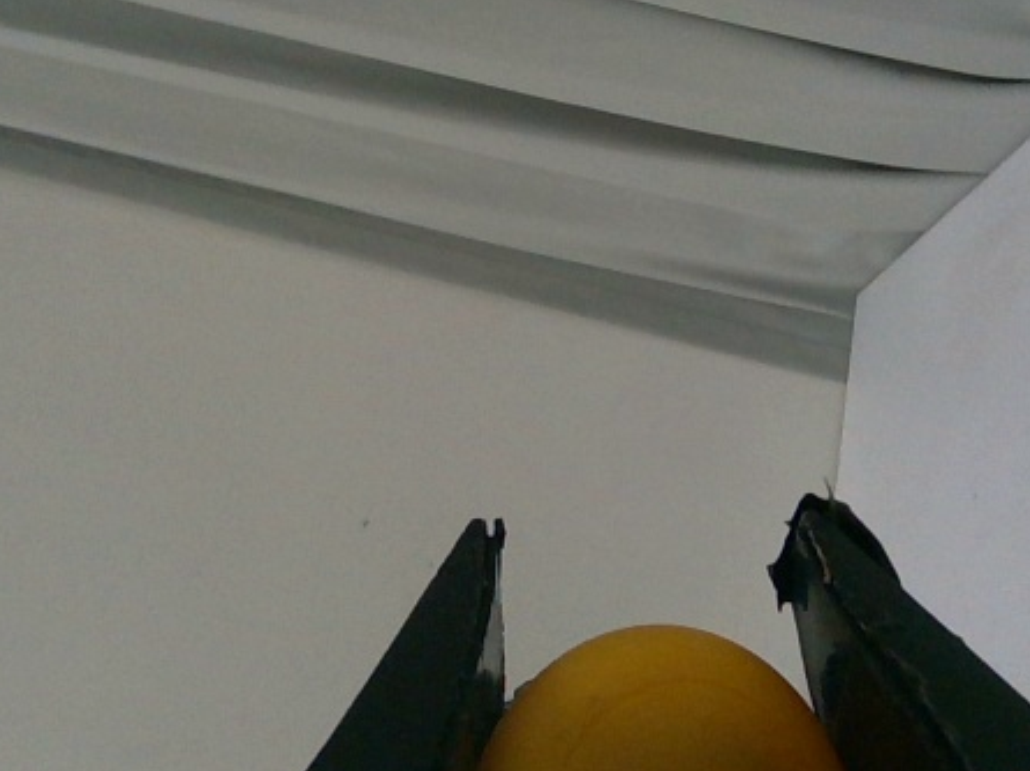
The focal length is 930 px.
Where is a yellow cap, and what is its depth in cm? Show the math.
Location: (663, 758)
Opposite edges: (487, 749), (832, 749)
Apparent size = 832 - 487 = 345 px
True size: about 3.1 cm
Distance from the camera = focal length * true size / apparent size = 930 * 3.1 / 345 = 8.4 cm
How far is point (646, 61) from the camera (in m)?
0.605
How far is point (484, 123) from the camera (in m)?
0.712
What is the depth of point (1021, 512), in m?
0.572
